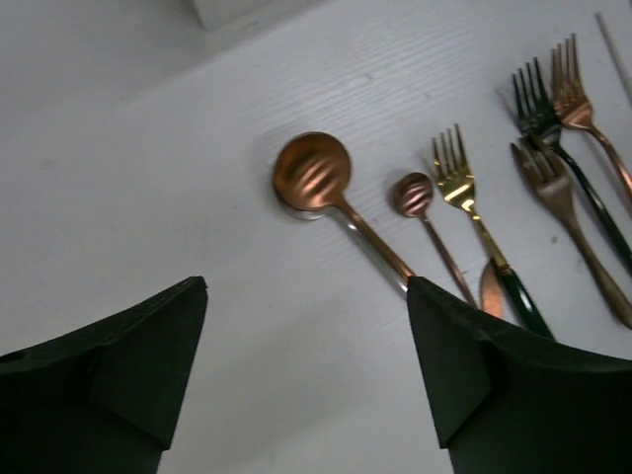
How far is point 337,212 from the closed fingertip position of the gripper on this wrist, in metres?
0.113

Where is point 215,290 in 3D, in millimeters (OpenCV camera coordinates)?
(-67, 32, 252)

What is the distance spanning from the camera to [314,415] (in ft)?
0.875

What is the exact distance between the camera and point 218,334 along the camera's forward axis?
0.255 m

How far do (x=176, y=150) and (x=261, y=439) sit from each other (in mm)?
201

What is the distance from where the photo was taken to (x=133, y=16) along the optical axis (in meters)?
0.232

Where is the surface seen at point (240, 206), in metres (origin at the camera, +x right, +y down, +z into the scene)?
(-0.050, -0.023, 0.249)

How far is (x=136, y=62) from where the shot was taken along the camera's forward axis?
0.771ft

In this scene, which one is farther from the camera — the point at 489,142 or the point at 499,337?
the point at 489,142

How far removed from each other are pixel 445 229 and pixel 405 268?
3.9cm

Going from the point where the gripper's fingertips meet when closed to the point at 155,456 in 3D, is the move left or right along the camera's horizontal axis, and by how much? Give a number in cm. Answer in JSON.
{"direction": "left", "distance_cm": 4.0}

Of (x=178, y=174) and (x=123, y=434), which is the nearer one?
(x=123, y=434)

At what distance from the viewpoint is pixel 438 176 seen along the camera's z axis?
0.846ft

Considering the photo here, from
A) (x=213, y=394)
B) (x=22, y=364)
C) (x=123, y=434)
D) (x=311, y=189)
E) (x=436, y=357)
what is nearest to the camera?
(x=22, y=364)

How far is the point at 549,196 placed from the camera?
0.263m

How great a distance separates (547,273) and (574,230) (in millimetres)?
35

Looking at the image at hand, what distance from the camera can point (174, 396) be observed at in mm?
119

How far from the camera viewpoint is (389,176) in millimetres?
257

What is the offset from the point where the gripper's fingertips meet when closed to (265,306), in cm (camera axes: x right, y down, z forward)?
(-3.0, 2.6, 10.7)

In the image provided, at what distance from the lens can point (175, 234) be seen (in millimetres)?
246

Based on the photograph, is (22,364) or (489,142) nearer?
(22,364)

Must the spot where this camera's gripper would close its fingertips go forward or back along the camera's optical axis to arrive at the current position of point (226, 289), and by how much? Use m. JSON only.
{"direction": "forward", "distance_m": 0.103}

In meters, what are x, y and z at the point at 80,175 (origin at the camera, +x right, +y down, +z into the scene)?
(-0.148, -0.042, 0.237)

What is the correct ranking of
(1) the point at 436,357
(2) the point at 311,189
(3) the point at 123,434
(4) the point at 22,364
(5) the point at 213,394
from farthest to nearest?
(5) the point at 213,394 → (2) the point at 311,189 → (1) the point at 436,357 → (3) the point at 123,434 → (4) the point at 22,364

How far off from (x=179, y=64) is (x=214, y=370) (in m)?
0.197

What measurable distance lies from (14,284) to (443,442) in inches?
10.34

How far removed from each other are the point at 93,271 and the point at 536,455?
0.832ft
